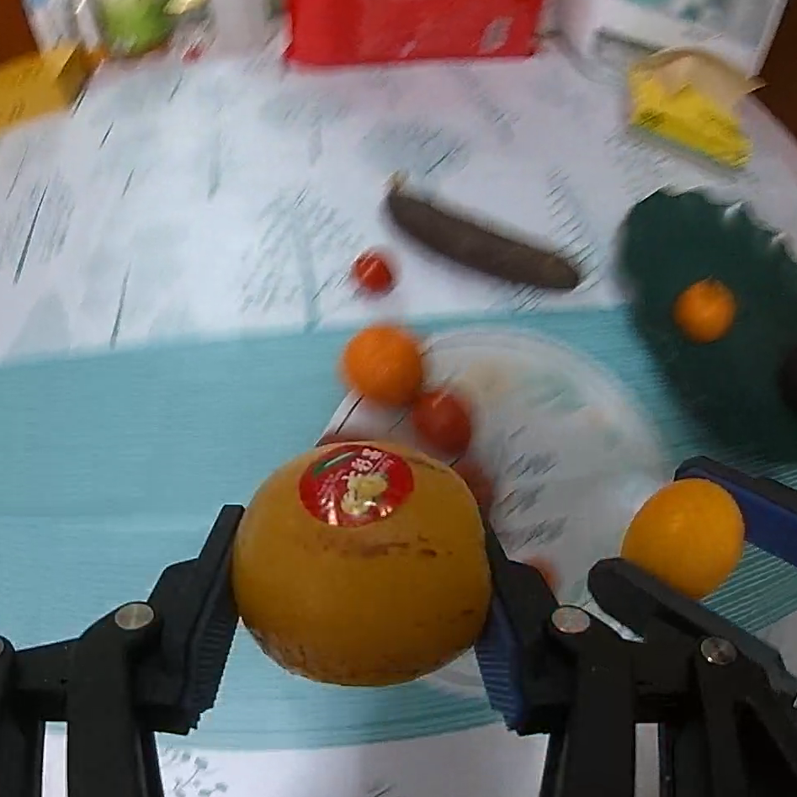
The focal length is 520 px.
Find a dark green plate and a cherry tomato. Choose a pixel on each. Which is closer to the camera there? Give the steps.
Dark green plate: pixel (686, 238), depth ≈ 32.7 cm
Cherry tomato: pixel (443, 424), depth ≈ 24.4 cm
Depths: 24.4 < 32.7
Answer: cherry tomato
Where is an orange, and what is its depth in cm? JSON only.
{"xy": [686, 534], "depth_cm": 9.8}
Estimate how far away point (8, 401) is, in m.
0.278
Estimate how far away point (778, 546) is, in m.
0.094
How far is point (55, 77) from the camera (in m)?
0.409
